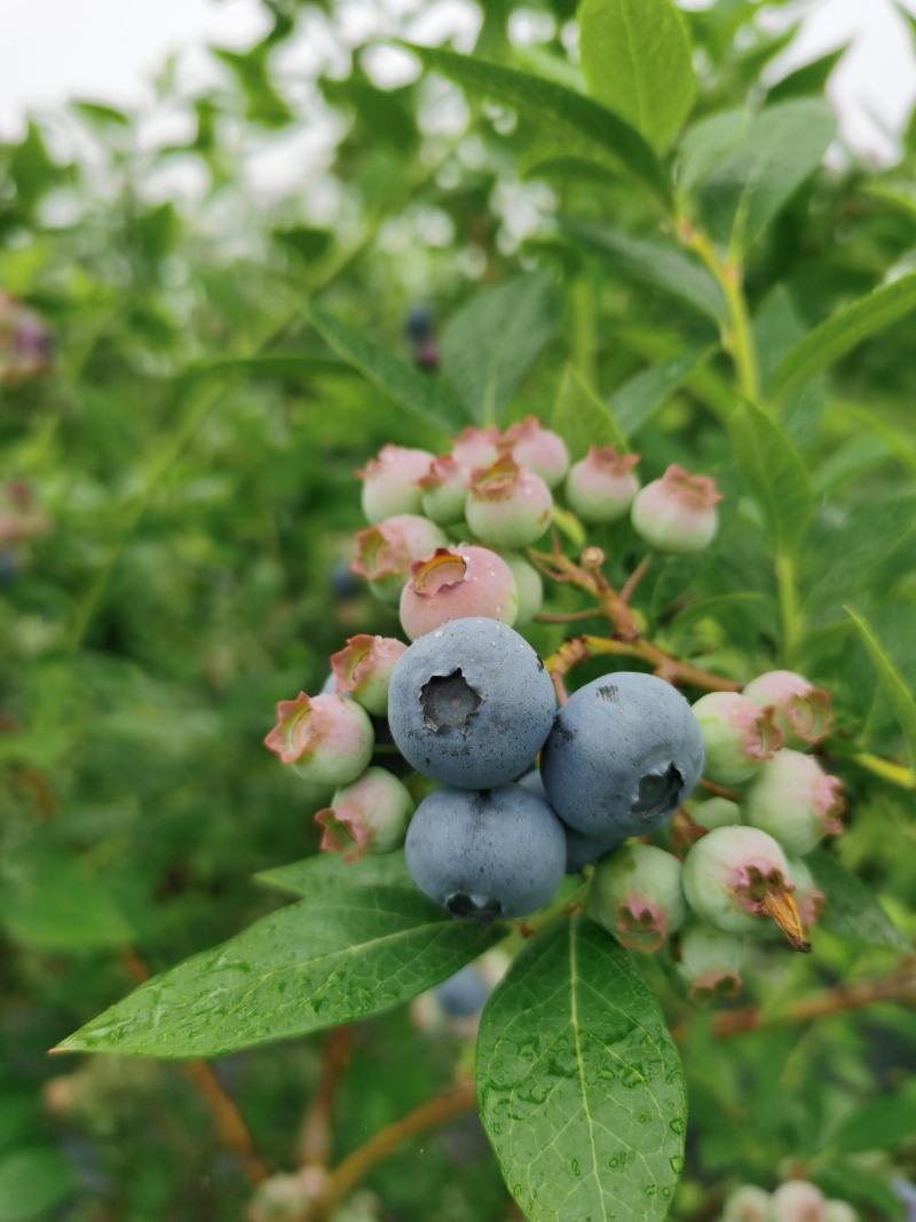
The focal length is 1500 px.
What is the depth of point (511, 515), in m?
0.155
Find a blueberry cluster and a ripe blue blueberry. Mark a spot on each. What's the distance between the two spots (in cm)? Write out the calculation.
Blueberry cluster: pixel (545, 750), depth ≈ 14.4 cm
Ripe blue blueberry: pixel (471, 704), depth ≈ 13.5 cm
Offset in the image plane ≈ 0.9 cm
Depth offset = 14.4 - 13.5 = 0.9 cm
Distance = √(offset in the image plane² + depth offset²) = √(0.9² + 0.9²) = 1.3 cm
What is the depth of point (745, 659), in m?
0.196
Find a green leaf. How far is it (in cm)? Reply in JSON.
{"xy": [292, 975], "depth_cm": 14.2}
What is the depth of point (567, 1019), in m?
0.142
